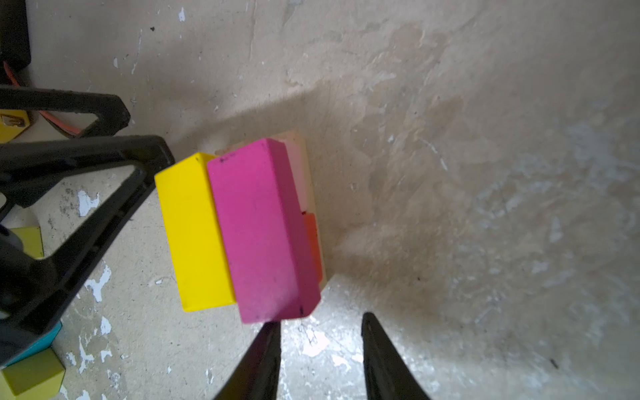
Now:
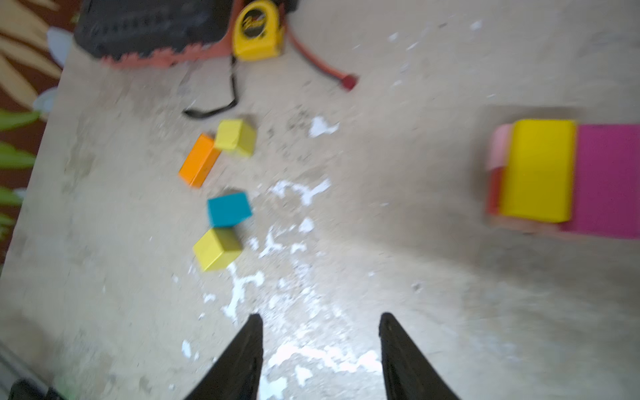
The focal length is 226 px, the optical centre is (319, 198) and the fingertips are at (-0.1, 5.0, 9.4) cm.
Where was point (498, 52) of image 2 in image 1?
[209, 45]
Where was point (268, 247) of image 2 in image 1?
[83, 360]
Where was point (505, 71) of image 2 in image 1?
[222, 69]
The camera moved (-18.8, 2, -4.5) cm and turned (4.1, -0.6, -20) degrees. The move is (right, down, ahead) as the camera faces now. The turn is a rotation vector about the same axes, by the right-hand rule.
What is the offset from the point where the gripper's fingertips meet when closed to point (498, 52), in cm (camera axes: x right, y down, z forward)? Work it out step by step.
In image 1: (209, 45)
Lens distortion: small
Corrected for the turn = (209, 45) rotated by (-4.1, 0.6, 20) degrees = (270, 42)
Parallax in x = 270 - 498 = -228 px
Pixels from centre = 270 - 319 = -49 px
Depth = (focal length * move right - pixels from centre * move ahead) / parallax = (226 * (-18.8) - (-49) * (-4.5)) / (-228) = (-4248.8 - 220.5) / (-228) = -4469.3 / (-228) = 19.6 cm
Right of the camera: about 15.6 cm
Down from the camera: about -11.9 cm
Offset = (right, down, depth) - fingertips = (15.6, -11.9, 19.6) - (-0.1, 5.0, 9.4) = (15.7, -16.9, 10.2) cm
Would the fingertips close on that exact spot? no
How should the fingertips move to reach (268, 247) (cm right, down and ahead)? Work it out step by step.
In image 1: (83, 360)
Lens distortion: small
Corrected for the turn = (83, 360) rotated by (-4.1, 0.6, 20) degrees = (33, 288)
Parallax in x = 33 - 268 = -235 px
Pixels from centre = 33 - 319 = -286 px
Depth = (focal length * move right - pixels from centre * move ahead) / parallax = (226 * (-18.8) - (-286) * (-4.5)) / (-235) = (-4248.8 - 1287) / (-235) = -5535.8 / (-235) = 23.6 cm
Right of the camera: about -5.3 cm
Down from the camera: about 4.8 cm
Offset = (right, down, depth) - fingertips = (-5.3, 4.8, 23.6) - (-0.1, 5.0, 9.4) = (-5.2, -0.2, 14.2) cm
Would the fingertips close on that exact spot? no
